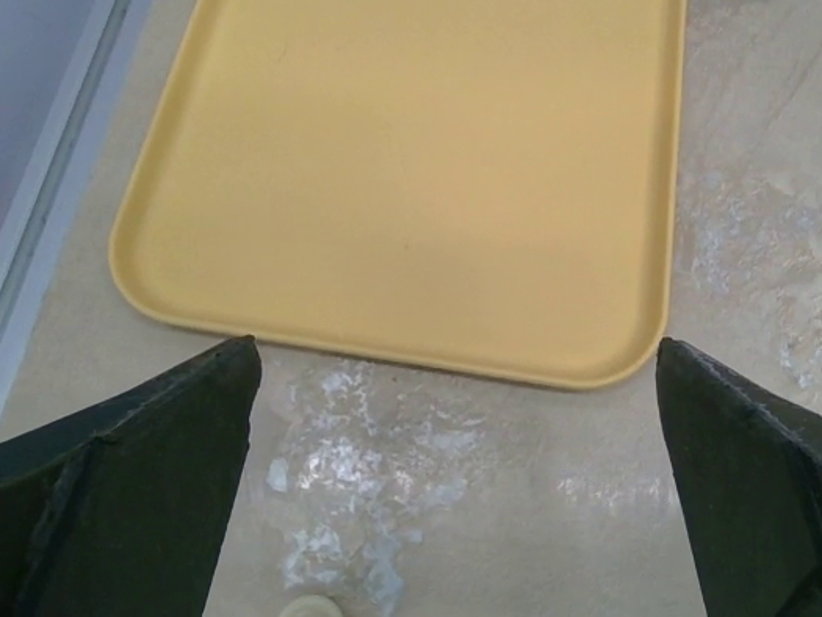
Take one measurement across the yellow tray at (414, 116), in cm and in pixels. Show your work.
True span ≈ 22.7 cm
Edge pixels: (161, 98), (678, 130)
Span in the image = sqrt((678 - 161)^2 + (130 - 98)^2) = 518 px
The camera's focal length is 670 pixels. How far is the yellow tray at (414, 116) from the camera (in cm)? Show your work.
Distance from the camera = focal length * true span / span in the image = 670 * 22.7 / 518 = 29.4 cm
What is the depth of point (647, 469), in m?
0.253
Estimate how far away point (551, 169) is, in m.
0.292
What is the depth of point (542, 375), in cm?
25.9
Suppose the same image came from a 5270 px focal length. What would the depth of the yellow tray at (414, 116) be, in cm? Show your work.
Distance from the camera = focal length * true span / span in the image = 5270 * 22.7 / 518 = 230.9 cm
